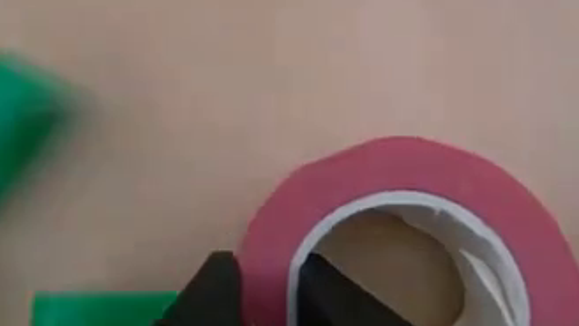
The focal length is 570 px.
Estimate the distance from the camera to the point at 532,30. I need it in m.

Roughly 0.133 metres.

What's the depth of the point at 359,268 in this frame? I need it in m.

Roughly 0.118 metres.

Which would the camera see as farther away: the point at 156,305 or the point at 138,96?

The point at 138,96.

